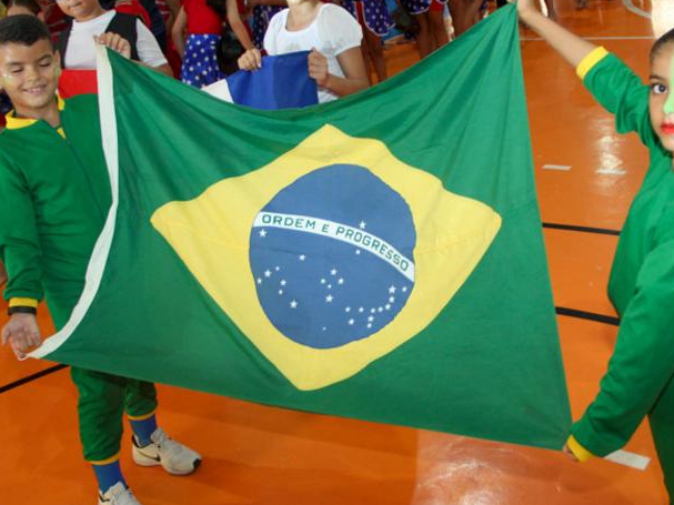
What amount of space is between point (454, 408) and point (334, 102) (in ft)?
3.34

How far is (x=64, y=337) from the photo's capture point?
3.00m

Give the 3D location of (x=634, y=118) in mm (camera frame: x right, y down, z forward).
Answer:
(813, -367, 2419)

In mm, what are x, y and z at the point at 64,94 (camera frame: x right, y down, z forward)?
(-1132, -658, 3832)

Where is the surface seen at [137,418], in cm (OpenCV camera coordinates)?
(-82, 68, 377)

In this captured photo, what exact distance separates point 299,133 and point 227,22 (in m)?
4.32

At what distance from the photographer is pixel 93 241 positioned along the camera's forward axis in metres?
3.17

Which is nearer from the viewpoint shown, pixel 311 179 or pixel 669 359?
pixel 669 359

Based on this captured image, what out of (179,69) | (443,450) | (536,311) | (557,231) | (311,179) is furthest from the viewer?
(179,69)

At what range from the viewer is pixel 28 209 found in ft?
9.95

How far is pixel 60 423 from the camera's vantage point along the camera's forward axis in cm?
428

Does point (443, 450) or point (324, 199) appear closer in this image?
point (324, 199)

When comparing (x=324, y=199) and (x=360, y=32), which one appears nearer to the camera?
(x=324, y=199)

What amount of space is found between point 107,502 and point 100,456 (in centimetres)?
21

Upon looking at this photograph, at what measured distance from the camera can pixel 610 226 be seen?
501 centimetres

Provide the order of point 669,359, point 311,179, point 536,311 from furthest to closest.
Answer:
point 311,179
point 536,311
point 669,359

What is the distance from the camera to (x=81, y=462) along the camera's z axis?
396 centimetres

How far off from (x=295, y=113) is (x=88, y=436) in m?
1.42

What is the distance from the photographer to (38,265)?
9.93ft

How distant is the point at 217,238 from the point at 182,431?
1333mm

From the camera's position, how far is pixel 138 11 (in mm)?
5421

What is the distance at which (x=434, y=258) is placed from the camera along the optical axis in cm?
270

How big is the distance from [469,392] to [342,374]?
431 mm
